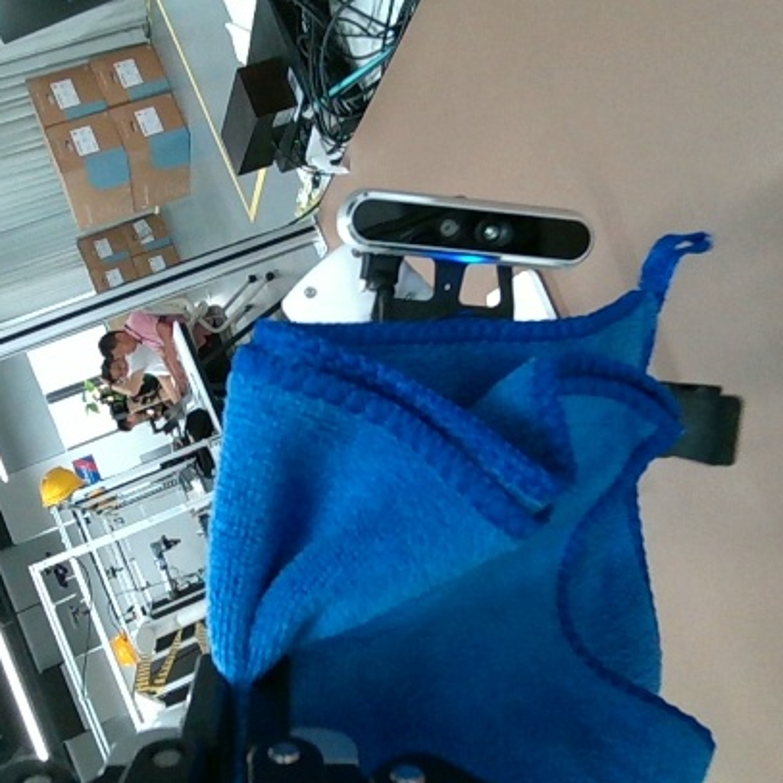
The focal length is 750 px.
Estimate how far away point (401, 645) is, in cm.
15.6
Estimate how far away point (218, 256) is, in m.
1.53
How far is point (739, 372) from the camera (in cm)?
57.9
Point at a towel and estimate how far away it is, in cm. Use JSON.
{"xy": [428, 537], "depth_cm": 14.4}
